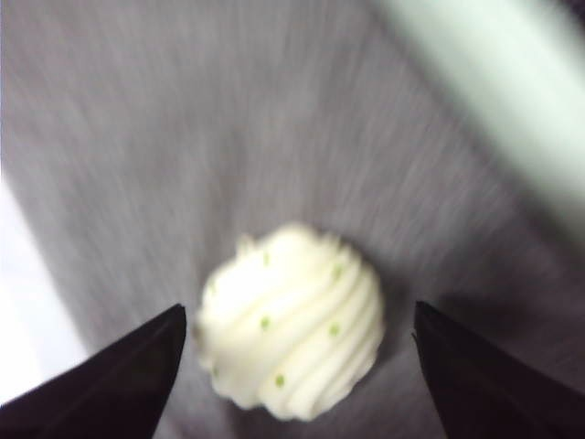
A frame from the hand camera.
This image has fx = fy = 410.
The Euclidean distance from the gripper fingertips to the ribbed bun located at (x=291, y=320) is 0.010 metres.
